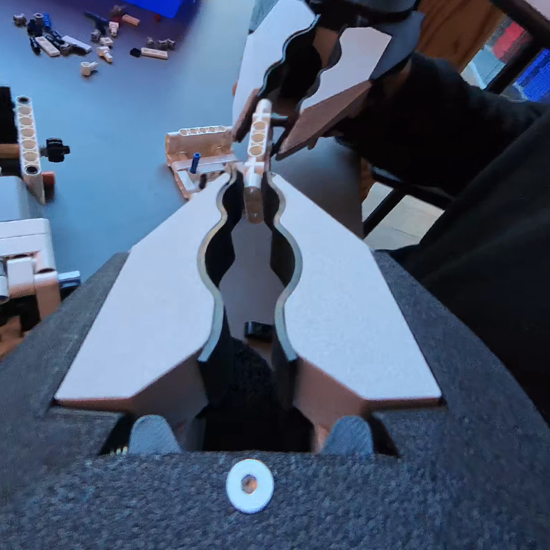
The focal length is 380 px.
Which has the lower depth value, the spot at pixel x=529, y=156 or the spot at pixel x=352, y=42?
The spot at pixel x=352, y=42.
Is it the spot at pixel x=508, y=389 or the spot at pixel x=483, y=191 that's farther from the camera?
The spot at pixel x=483, y=191.
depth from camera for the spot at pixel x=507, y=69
About 55.8 cm.
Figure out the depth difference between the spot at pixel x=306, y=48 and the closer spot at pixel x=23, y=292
About 8.4 cm.
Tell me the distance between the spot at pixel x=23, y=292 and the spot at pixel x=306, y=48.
About 20.6 cm.
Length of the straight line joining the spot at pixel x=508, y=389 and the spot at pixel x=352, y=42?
About 18.8 cm.
